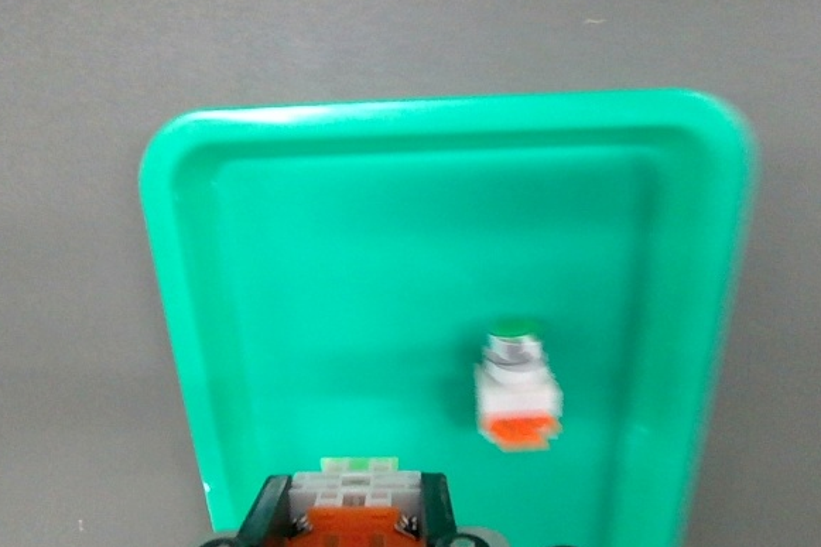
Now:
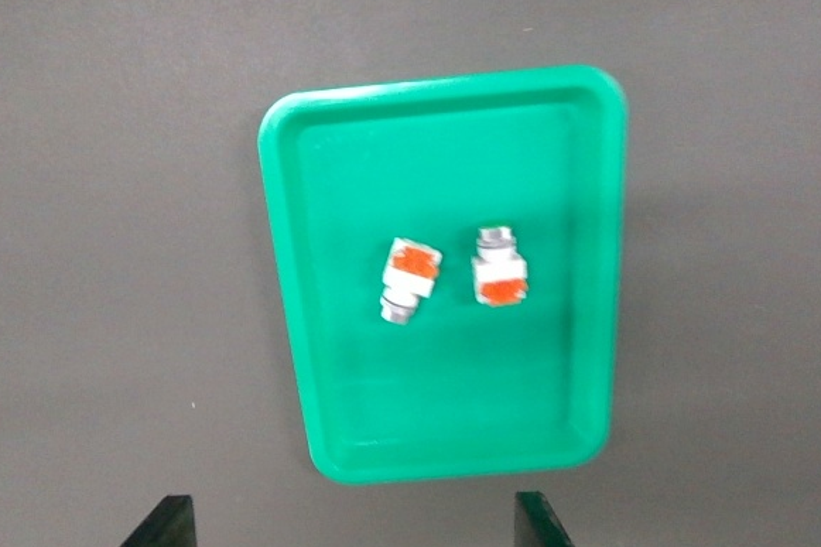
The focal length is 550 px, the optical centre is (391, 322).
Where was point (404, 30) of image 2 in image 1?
[388, 13]
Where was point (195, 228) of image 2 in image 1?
[67, 299]
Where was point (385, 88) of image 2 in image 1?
[349, 110]
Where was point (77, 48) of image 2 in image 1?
out of view
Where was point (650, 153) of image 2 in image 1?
[772, 230]
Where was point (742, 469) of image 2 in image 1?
out of view
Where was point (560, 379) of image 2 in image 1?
[594, 534]
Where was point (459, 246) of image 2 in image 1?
[458, 348]
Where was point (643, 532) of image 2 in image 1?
out of view
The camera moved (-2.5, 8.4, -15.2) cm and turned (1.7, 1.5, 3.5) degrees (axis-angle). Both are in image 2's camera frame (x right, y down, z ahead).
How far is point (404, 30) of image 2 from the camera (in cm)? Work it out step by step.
Same point in image 1: (388, 13)
Lens distortion: small
With the camera's turn undone = (388, 13) rotated by (-1.7, -1.5, -3.5) degrees = (356, 35)
Parallax in x = 356 − 404 = -48 px
Pixels from centre = 356 − 391 = -35 px
Depth = (focal length × move right − pixels from centre × move ahead) / parallax = (550 × (-2.5) − (-35) × (-15.2)) / (-48) = (-1375 − 532) / (-48) = -1907 / (-48) = 39.7 cm
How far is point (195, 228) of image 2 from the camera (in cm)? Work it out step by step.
Same point in image 1: (67, 299)
Lens distortion: small
With the camera's turn undone = (67, 299) rotated by (-1.7, -1.5, -3.5) degrees = (47, 336)
Parallax in x = 47 − 195 = -148 px
Pixels from centre = 47 − 391 = -344 px
Depth = (focal length × move right − pixels from centre × move ahead) / parallax = (550 × (-2.5) − (-344) × (-15.2)) / (-148) = (-1375 − 5228.8) / (-148) = -6603.8 / (-148) = 44.6 cm
